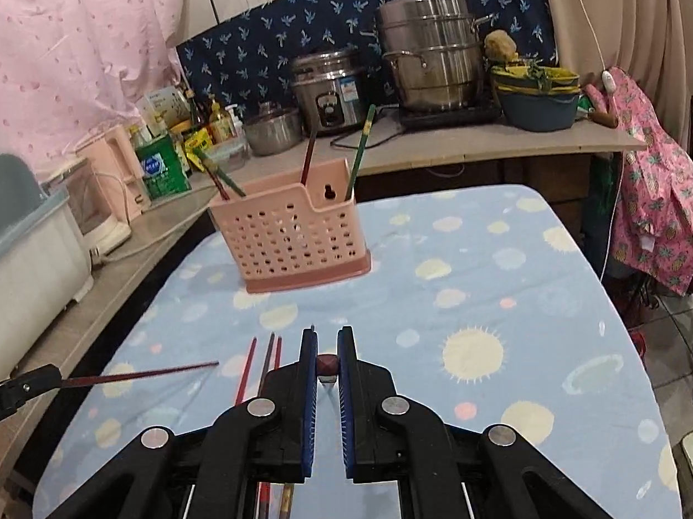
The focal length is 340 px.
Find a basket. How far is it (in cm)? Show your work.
Pixel: (287, 234)
Endpoints: (275, 175), (304, 286)
Size in pixels = √((304 - 275)² + (286 - 175)²) = 115 px
Physical size ≈ 15.9 cm
Distance = focal length · physical size / size in pixels = 340 · 15.9 / 115 = 47.0 cm
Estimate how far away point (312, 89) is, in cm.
92.4
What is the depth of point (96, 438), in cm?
31.4
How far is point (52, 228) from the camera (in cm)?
42.2
